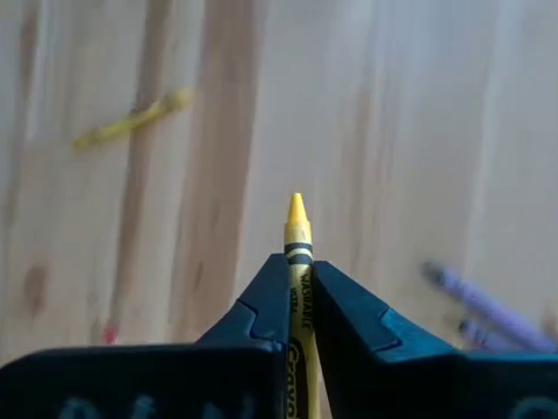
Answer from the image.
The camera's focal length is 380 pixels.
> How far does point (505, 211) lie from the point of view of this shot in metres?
around 0.210 meters
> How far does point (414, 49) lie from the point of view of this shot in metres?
around 0.220 meters
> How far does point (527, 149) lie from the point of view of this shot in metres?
around 0.208 meters
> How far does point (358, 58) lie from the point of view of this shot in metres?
around 0.227 meters
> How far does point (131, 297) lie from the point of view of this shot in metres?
around 0.257 meters
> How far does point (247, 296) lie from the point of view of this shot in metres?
around 0.079 meters
